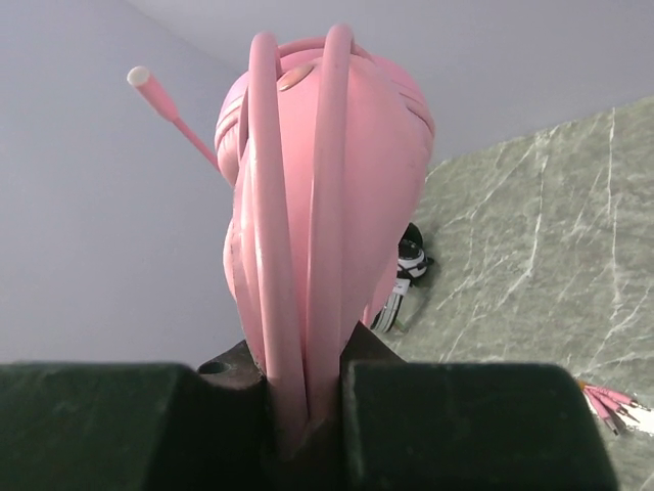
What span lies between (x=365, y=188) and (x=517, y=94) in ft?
2.156

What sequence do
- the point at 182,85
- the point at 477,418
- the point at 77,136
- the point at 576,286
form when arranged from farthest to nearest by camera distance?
the point at 182,85
the point at 77,136
the point at 576,286
the point at 477,418

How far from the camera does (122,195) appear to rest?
77.4 centimetres

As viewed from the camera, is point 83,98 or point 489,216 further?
point 83,98

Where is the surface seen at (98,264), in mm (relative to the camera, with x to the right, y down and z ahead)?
(-443, 40, 749)

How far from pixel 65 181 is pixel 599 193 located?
34.47 inches

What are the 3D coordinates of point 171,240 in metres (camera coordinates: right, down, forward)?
(-0.331, -0.005, 0.811)

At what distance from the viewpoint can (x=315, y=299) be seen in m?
0.073

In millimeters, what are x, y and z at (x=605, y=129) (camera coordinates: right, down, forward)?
(391, -164, 574)

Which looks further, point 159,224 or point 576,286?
point 159,224

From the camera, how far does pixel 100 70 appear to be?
30.41 inches

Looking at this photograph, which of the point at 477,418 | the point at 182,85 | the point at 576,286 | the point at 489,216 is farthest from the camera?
the point at 182,85

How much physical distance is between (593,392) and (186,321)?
70.0 cm

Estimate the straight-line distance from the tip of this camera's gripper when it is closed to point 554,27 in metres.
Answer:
0.545

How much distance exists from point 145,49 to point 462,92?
0.634 metres

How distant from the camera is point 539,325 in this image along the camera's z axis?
0.524 meters

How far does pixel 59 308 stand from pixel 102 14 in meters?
0.571

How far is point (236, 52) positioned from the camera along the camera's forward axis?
83.0cm

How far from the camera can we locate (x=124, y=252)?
0.770 metres

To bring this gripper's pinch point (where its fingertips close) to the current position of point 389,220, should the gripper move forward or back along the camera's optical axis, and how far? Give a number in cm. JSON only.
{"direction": "back", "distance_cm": 5.4}

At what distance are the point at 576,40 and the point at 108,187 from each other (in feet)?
2.631

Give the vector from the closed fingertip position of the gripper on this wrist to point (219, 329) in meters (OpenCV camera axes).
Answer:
(-0.239, 0.165, 0.700)

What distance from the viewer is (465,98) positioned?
0.696 metres

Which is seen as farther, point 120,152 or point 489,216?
point 120,152

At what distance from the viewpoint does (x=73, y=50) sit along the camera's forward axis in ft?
2.473

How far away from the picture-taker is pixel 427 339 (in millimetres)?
686

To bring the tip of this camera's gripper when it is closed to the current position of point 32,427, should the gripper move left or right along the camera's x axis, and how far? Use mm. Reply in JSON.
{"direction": "left", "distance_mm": 18}
